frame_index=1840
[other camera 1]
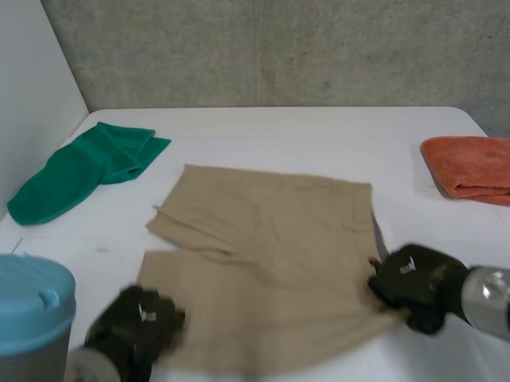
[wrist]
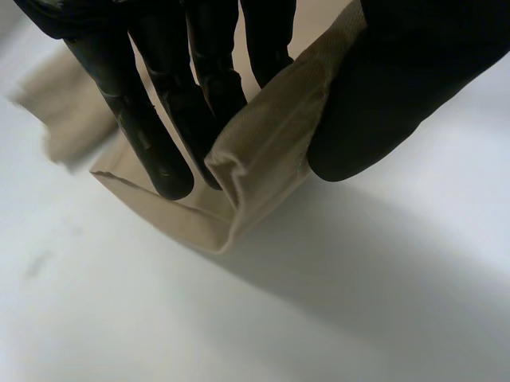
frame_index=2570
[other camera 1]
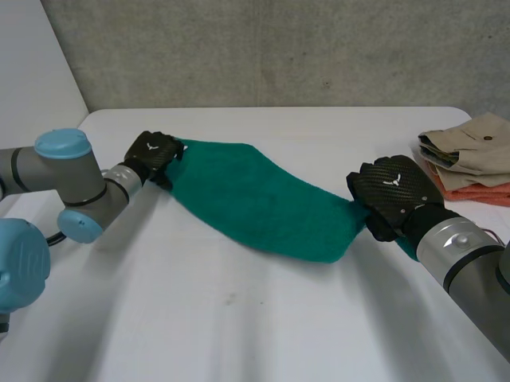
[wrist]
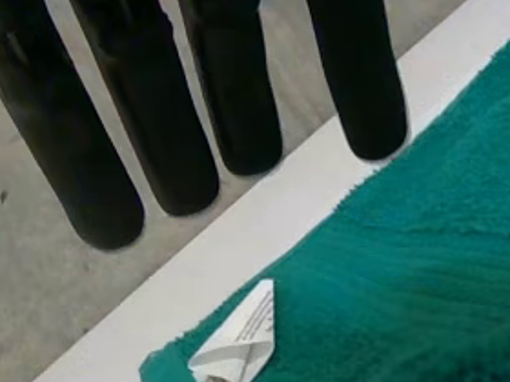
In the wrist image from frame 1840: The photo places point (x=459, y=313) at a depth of seven inches.
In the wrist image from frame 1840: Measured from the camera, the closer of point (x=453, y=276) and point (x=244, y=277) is point (x=453, y=276).
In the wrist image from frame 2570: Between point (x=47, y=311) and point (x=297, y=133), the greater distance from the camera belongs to point (x=297, y=133).
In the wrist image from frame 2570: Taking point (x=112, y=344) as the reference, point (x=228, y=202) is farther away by four inches.
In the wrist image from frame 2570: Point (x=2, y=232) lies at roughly eighteen inches from the camera.
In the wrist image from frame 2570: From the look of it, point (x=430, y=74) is eighteen inches from the camera.
